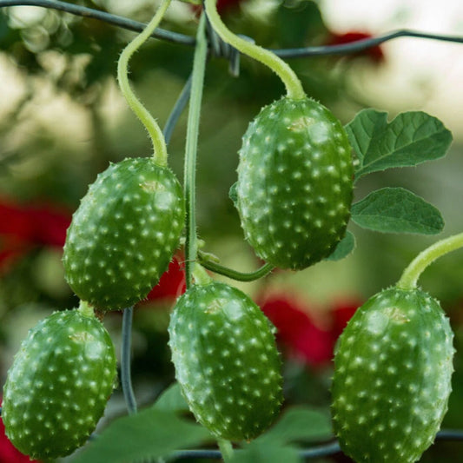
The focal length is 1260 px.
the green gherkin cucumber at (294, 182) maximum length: 2.1 inches
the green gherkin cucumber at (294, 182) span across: 1.4 inches
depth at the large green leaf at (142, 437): 13.4 inches
